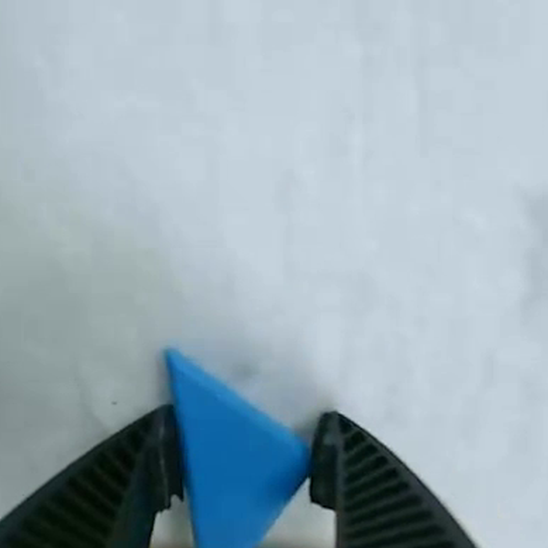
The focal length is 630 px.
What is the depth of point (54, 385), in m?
0.12
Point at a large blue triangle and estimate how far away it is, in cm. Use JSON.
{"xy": [247, 464], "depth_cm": 11.8}
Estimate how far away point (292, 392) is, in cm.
12.2
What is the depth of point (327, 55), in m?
0.10
